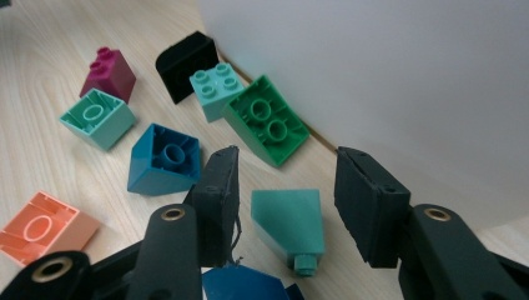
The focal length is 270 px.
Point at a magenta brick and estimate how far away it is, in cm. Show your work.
Pixel: (110, 71)
Edge pixels: (90, 70), (134, 86)
Size in the image = √((134 − 90)² + (86 − 70)²) = 47 px
Actual size ≈ 3.6 cm
Distance from the camera = focal length × actual size ÷ size in the image = 270 × 3.6 ÷ 47 = 20.7 cm
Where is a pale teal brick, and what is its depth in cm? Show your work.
Pixel: (215, 88)
Edge pixels: (198, 99), (238, 81)
Size in the image = √((238 − 198)² + (99 − 81)²) = 44 px
Actual size ≈ 3.0 cm
Distance from the camera = focal length × actual size ÷ size in the image = 270 × 3.0 ÷ 44 = 18.4 cm
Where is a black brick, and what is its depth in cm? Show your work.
Pixel: (186, 59)
Edge pixels: (163, 82), (215, 47)
Size in the image = √((215 − 163)² + (82 − 47)²) = 63 px
Actual size ≈ 4.7 cm
Distance from the camera = focal length × actual size ÷ size in the image = 270 × 4.7 ÷ 63 = 20.1 cm
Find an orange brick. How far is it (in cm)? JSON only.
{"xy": [44, 228], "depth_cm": 14.2}
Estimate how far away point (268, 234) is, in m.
0.116
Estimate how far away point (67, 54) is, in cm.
25.5
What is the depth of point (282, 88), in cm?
16.7
